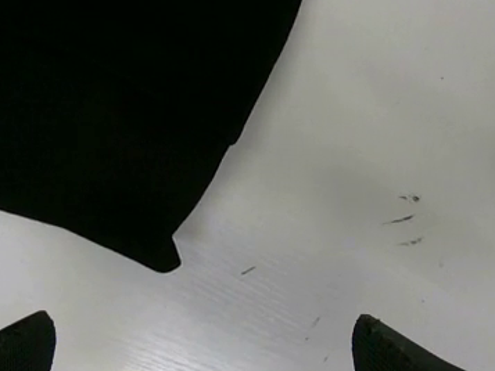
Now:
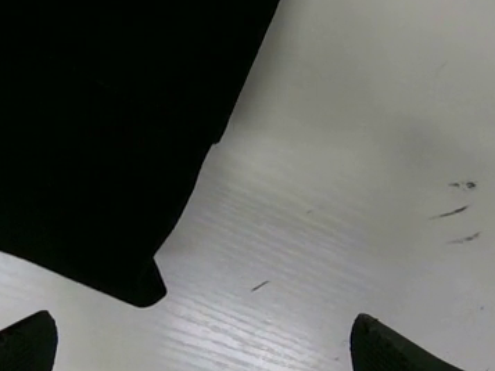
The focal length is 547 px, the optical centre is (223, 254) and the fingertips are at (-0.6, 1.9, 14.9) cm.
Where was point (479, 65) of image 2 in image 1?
[423, 106]
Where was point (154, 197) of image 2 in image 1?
[177, 183]
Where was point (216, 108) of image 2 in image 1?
[234, 115]
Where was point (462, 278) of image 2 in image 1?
[408, 275]
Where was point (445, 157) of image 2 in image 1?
[395, 177]
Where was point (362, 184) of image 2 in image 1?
[333, 192]
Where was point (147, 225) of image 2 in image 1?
[169, 205]
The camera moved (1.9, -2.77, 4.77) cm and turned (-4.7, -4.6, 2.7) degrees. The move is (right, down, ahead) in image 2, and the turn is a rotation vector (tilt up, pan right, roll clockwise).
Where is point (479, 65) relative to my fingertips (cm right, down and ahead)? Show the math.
In image 1: (423, 106)
Lens distortion: small
Corrected for the turn = (423, 106) rotated by (4.7, 4.6, -2.7) degrees = (472, 40)
Disparity in y = 40 - 65 = -25 px
Pixels from centre = 40 - 254 = -214 px
Depth = (focal length * move down - pixels from centre * move ahead) / disparity = (547 * (-2.77) - (-214) * 4.77) / (-25) = (-1515.19 - (-1020.78)) / (-25) = -494.41 / (-25) = 19.8 cm
Right of the camera ~ 9.4 cm
Down from the camera ~ -6.9 cm
Offset = (right, down, depth) - fingertips = (9.4, -6.9, 19.8) - (-0.6, 1.9, 14.9) = (10.0, -8.8, 4.9) cm
If I closed now, would that point be between the fingertips? no
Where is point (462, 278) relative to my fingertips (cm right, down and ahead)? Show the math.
In image 1: (408, 275)
Lens distortion: small
Corrected for the turn = (408, 275) rotated by (4.7, 4.6, -2.7) degrees = (458, 220)
Disparity in y = 220 - 278 = -58 px
Pixels from centre = 220 - 254 = -34 px
Depth = (focal length * move down - pixels from centre * move ahead) / disparity = (547 * (-2.77) - (-34) * 4.77) / (-58) = (-1515.19 - (-162.18)) / (-58) = -1353.01 / (-58) = 23.3 cm
Right of the camera = (x - centre x) * depth / focal length = (462 - 223) * 23.3 / 547 = 10.2 cm
Down from the camera = (y - centre y) * depth / focal length = (278 - 254) * 23.3 / 547 = 1.0 cm
Offset = (right, down, depth) - fingertips = (10.2, 1.0, 23.3) - (-0.6, 1.9, 14.9) = (10.8, -0.9, 8.4) cm
If I closed now, would that point be between the fingertips? no
